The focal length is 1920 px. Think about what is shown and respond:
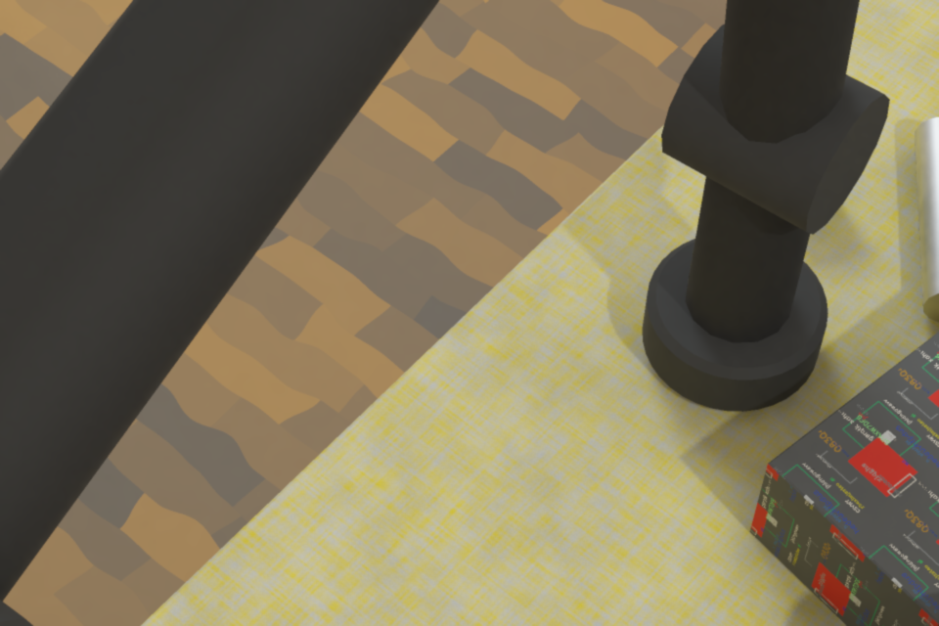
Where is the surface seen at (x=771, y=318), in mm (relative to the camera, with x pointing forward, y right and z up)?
(875, 138, -2)

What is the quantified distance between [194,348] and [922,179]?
1.217 metres

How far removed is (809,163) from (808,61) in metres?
0.054

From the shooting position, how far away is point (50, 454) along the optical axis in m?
0.355

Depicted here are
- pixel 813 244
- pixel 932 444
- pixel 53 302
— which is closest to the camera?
pixel 53 302

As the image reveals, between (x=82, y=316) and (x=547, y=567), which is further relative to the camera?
(x=547, y=567)

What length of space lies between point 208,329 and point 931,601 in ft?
4.517

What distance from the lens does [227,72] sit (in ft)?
1.206

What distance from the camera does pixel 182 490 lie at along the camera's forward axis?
195.5cm

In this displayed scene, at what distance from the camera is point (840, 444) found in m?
0.823

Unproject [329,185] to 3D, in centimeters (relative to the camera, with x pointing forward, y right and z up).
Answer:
(218.7, -16.0, 14.6)

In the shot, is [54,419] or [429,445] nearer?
[54,419]

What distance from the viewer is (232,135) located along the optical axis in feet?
1.205

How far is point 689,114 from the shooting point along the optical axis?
30.76 inches

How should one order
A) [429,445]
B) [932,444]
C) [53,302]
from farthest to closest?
1. [429,445]
2. [932,444]
3. [53,302]

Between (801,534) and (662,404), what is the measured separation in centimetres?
10.8

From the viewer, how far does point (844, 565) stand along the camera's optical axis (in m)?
0.812

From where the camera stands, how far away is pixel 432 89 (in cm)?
227.2

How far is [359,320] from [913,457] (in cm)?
129.8

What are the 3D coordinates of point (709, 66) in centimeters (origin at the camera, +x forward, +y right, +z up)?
(77.8, 9.7, 10.0)

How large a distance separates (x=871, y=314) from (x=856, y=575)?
0.173m

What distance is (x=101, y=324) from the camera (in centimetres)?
35.7
